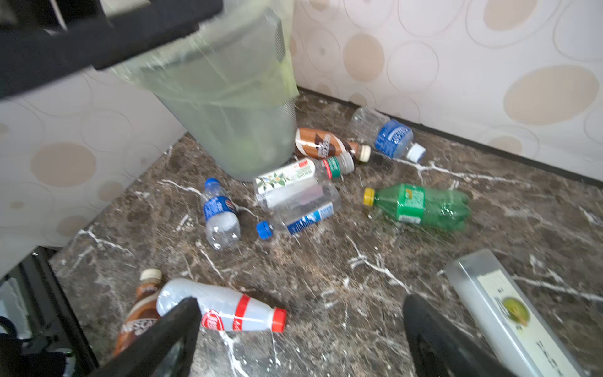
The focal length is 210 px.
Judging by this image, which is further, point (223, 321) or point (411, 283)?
point (411, 283)

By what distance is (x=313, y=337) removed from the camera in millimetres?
324

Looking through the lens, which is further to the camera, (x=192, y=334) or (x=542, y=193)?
(x=542, y=193)

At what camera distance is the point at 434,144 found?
459 millimetres

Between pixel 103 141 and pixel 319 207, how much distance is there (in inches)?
22.57

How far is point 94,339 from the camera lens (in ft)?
1.248

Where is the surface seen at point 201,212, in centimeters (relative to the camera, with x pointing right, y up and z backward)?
(-22.5, -5.5, -47.6)

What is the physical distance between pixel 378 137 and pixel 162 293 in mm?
467

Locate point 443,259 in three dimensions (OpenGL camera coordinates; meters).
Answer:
(0.234, -0.112, -0.347)

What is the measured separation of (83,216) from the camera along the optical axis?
55.7cm

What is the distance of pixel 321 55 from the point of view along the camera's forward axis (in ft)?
1.823

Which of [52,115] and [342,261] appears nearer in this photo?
[342,261]

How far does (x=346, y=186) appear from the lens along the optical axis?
0.445 metres

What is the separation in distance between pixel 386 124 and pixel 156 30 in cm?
42.4

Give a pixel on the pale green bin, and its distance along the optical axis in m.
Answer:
(228, 97), 0.295 m

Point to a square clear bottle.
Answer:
(502, 310)

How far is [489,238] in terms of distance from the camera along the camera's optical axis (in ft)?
1.150

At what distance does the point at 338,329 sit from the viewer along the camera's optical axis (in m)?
0.324

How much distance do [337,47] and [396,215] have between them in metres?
0.403
